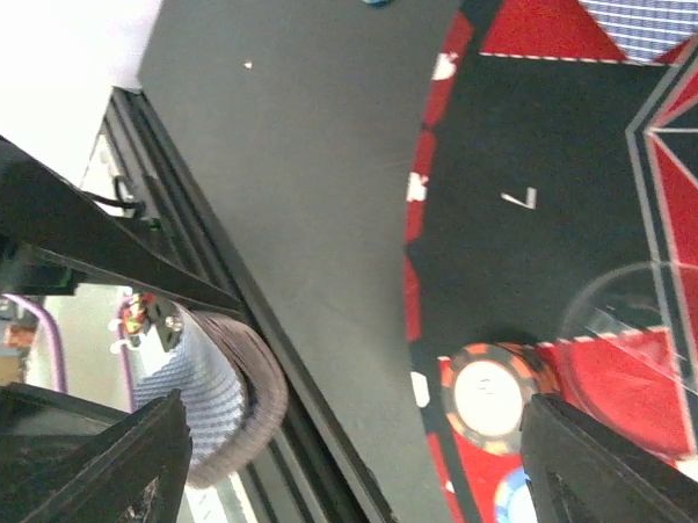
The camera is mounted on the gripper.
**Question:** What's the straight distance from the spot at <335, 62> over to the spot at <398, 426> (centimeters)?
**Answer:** 21.5

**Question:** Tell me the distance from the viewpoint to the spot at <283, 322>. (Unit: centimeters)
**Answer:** 29.2

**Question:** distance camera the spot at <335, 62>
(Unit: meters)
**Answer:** 0.281

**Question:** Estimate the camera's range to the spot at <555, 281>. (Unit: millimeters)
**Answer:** 172

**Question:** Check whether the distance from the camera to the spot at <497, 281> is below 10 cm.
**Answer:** nope

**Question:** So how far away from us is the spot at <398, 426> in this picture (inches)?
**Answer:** 8.6

